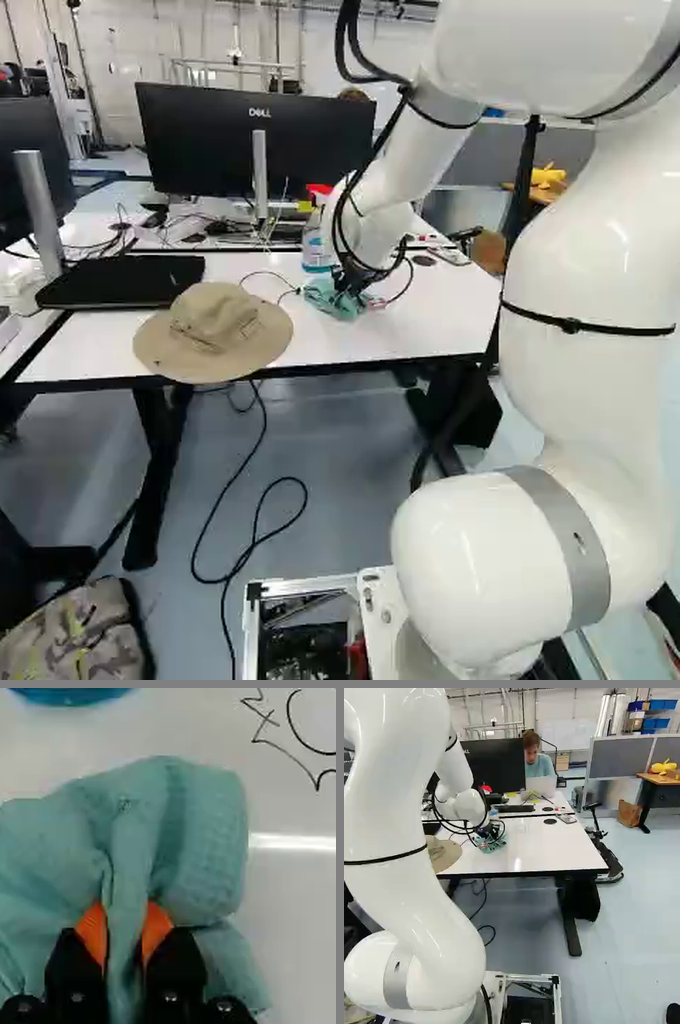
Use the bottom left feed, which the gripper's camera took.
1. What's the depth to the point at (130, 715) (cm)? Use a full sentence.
Looking through the camera, the point at (130, 715) is about 25.9 cm away.
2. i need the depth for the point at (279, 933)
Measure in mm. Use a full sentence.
In camera coordinates, the point at (279, 933) has a depth of 221 mm.
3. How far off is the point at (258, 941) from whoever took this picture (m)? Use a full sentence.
The camera is separated from the point at (258, 941) by 0.218 m.
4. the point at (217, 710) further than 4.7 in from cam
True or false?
true
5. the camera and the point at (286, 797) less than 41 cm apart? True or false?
true
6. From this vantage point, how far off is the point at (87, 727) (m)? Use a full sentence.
The point at (87, 727) lies at roughly 0.251 m from the camera.
